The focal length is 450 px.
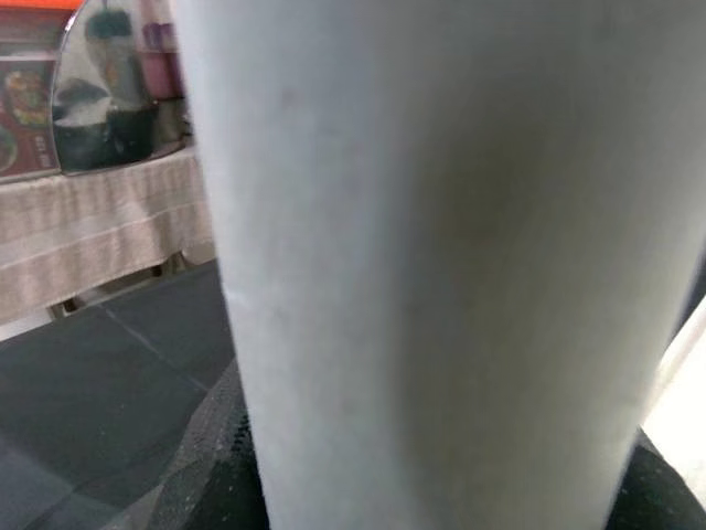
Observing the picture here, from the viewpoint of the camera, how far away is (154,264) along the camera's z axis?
89.7cm

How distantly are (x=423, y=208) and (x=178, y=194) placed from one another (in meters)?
0.947

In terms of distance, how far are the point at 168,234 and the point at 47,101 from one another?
0.301 m

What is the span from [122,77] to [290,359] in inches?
37.67

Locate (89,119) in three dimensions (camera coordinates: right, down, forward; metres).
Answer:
(-0.465, -0.247, 0.791)

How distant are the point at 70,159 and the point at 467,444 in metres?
0.903

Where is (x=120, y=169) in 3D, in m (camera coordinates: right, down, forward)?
(-0.430, -0.166, 0.830)

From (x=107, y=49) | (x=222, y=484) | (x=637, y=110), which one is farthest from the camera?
(x=107, y=49)

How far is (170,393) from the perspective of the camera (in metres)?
0.285

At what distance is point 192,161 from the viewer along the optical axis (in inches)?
36.01

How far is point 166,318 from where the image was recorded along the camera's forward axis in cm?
35.6

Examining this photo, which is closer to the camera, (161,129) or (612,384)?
(612,384)

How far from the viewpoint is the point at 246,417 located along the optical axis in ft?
0.219

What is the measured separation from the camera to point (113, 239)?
2.756ft

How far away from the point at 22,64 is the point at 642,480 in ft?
3.019

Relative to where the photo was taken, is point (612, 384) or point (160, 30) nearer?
point (612, 384)

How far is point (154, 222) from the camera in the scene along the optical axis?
0.883 meters

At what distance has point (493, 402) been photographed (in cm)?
5.1

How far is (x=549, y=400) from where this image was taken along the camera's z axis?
0.167 feet

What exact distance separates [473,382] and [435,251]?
0.016m

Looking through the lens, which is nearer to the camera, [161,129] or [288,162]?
[288,162]

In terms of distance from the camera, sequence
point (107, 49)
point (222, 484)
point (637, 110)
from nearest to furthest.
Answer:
point (637, 110) < point (222, 484) < point (107, 49)

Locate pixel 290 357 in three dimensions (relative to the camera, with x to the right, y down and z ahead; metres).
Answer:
(-0.008, 0.012, 0.055)
